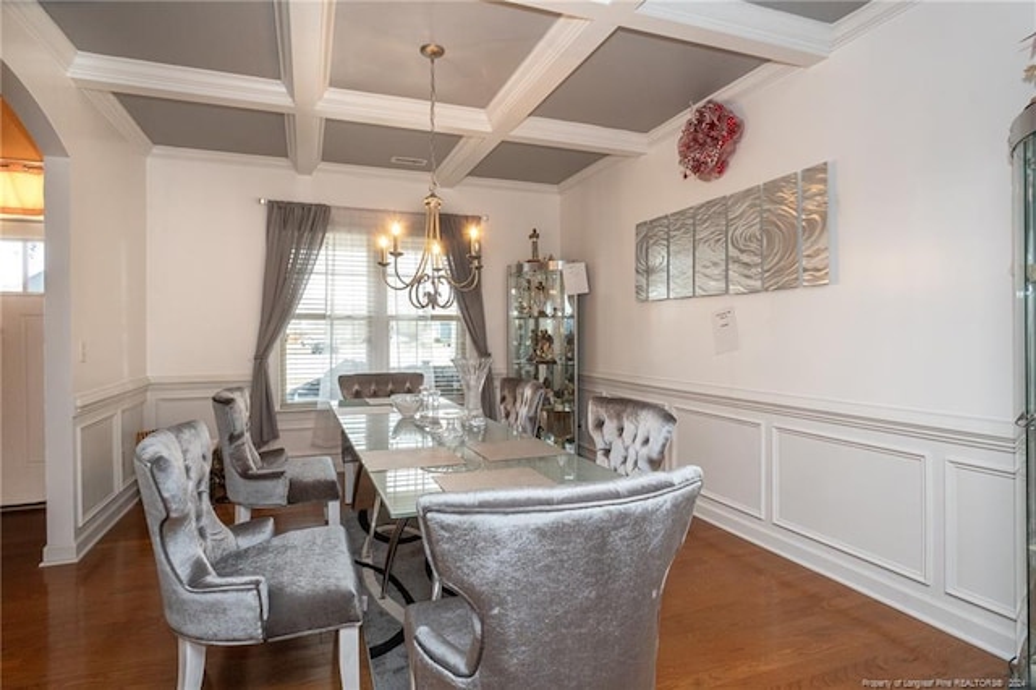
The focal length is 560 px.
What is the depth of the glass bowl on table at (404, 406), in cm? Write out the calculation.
Endpoints: (390, 402), (422, 402)
True size: about 18.8 cm
Apparent size = 422 - 390 = 32 px
Distance from the camera = focal length * true size / apparent size = 560 * 18.8 / 32 = 329.0 cm
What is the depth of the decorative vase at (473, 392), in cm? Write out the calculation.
Endpoints: (473, 357), (473, 427)
True size: about 36.4 cm
Apparent size = 427 - 357 = 70 px
Distance from the camera = focal length * true size / apparent size = 560 * 36.4 / 70 = 291.2 cm
